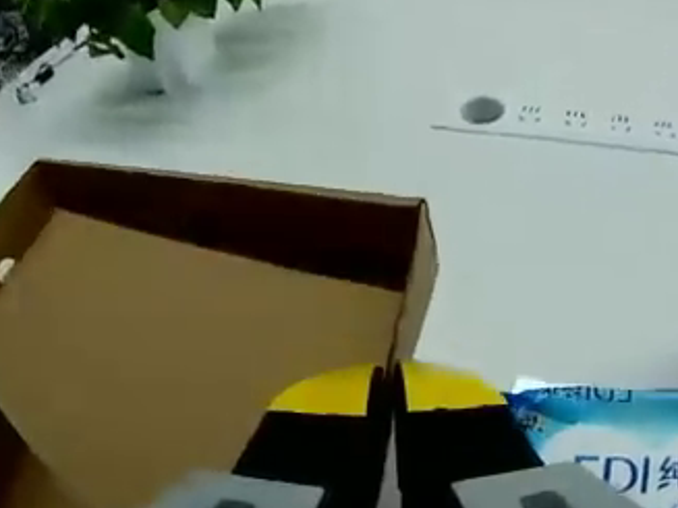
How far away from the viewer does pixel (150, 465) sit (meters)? Pixel (150, 465) sits about 0.150 meters away.
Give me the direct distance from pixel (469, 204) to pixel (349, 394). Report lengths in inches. Roughly 9.5 inches in a straight line.
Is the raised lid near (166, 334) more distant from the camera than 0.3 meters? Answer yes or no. No
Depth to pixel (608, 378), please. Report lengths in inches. I'd estimate 8.1 inches.
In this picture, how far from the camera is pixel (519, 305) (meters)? Its depth is about 0.252 meters.
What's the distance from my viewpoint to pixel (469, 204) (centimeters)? Somewhere near 31.1 centimeters.
